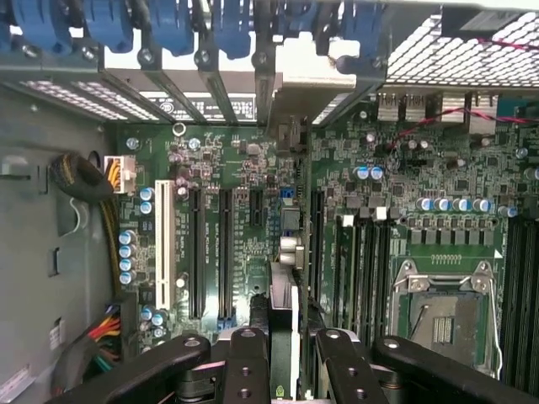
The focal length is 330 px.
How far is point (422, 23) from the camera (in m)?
0.117
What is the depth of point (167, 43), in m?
0.107
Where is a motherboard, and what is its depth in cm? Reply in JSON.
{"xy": [397, 219], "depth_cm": 21.5}
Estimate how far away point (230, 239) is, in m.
0.228
